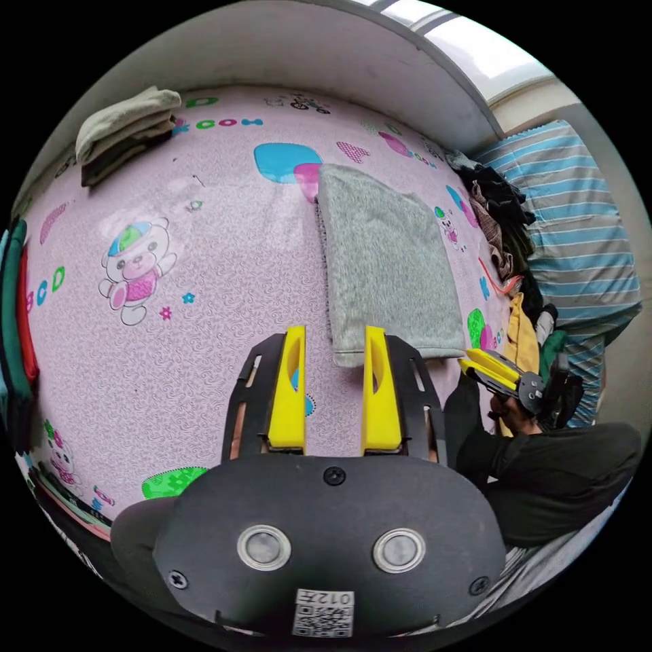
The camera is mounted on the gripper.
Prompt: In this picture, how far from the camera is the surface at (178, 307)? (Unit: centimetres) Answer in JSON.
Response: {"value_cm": 21.2}

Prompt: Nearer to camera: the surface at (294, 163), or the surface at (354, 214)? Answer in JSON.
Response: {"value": "surface at (354, 214)"}

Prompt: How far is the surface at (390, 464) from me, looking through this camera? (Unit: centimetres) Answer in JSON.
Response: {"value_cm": 5.0}

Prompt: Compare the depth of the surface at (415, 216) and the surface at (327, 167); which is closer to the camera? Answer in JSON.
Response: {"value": "surface at (327, 167)"}

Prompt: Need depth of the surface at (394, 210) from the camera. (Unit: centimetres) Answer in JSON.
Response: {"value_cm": 32.3}

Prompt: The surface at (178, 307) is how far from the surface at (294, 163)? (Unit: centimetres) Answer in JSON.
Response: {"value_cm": 36.7}

